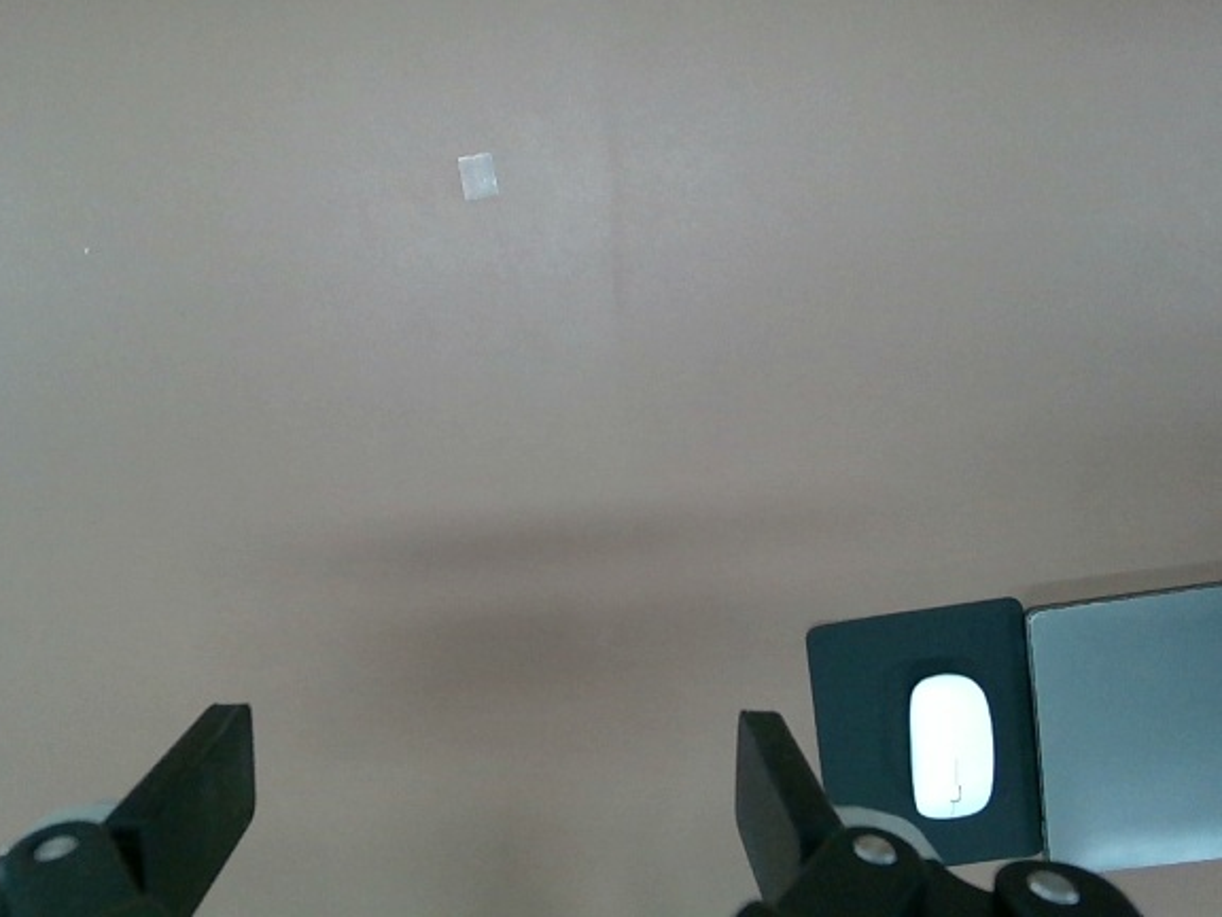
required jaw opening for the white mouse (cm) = 6.1
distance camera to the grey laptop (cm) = 60.8
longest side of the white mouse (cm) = 11.2
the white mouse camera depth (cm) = 60.5
